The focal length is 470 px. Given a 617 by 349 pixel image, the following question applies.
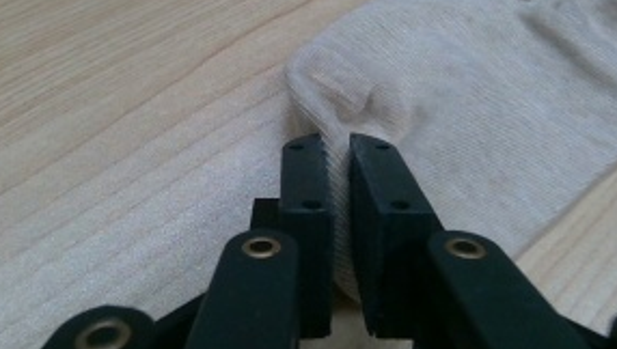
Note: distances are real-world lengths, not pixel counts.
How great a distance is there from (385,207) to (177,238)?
5.5 centimetres

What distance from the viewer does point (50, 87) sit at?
0.411 feet

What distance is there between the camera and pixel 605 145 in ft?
0.362

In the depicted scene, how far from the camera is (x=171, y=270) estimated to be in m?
0.106

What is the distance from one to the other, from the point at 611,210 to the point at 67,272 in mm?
132

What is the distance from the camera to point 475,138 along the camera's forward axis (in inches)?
4.21

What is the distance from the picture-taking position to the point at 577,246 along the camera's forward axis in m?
0.116

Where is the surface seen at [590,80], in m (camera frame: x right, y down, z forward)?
(0.074, -0.025, 0.124)

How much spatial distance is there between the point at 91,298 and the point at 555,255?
106mm

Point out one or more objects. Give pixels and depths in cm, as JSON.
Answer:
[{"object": "sock", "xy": [499, 61], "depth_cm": 12.5}]

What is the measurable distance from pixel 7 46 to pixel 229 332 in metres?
0.122

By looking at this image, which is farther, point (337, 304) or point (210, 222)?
point (210, 222)

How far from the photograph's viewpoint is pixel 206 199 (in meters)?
0.114

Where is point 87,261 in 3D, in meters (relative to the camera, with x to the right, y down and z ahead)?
(-0.050, 0.020, 0.106)

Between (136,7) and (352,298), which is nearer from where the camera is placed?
(352,298)

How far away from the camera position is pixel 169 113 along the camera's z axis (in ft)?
0.408

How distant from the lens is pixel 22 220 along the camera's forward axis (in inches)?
4.27

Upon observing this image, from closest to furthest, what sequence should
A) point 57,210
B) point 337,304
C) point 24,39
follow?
point 337,304
point 57,210
point 24,39
